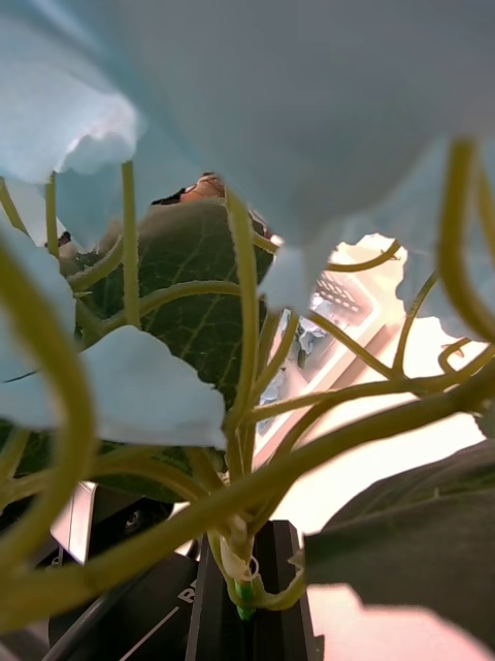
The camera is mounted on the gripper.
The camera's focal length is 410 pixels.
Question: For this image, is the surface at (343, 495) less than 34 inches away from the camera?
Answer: yes

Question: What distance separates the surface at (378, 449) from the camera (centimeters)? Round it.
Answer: The surface at (378, 449) sits about 47 centimeters away.

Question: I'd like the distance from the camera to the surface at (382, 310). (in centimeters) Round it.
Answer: Somewhere near 55 centimeters.

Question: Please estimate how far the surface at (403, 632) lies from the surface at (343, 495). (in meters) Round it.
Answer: They're about 0.14 meters apart.

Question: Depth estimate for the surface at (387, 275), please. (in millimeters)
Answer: I'd say 646 millimeters.

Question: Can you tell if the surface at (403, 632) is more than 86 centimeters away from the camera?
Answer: no

